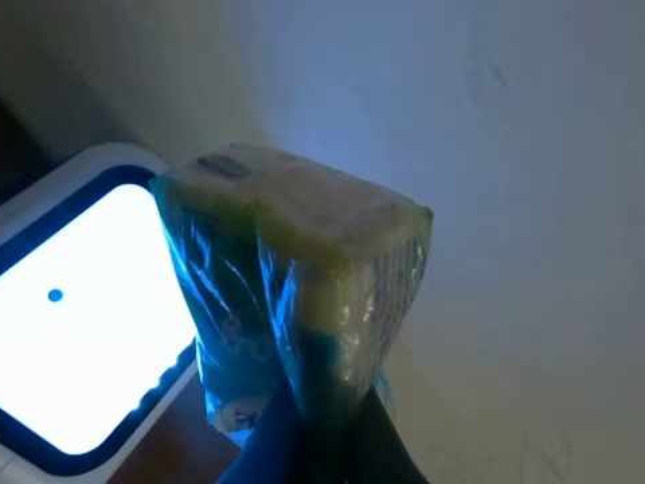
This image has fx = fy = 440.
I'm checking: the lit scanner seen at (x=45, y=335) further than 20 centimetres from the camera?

No.

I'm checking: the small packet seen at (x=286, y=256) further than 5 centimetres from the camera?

Yes.

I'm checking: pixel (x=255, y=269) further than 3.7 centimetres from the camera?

Yes.

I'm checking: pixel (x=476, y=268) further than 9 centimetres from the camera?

Yes.

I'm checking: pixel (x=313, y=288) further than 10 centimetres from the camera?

No.

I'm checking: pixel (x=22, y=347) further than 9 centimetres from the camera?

Yes.

